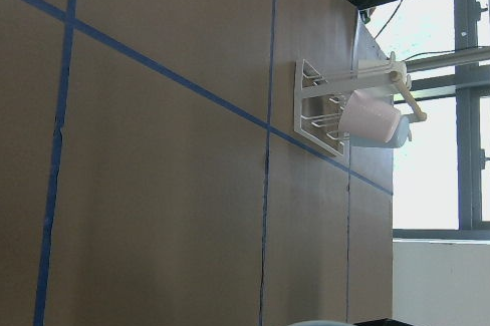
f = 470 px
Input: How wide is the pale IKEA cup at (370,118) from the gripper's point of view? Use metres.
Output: 0.088m
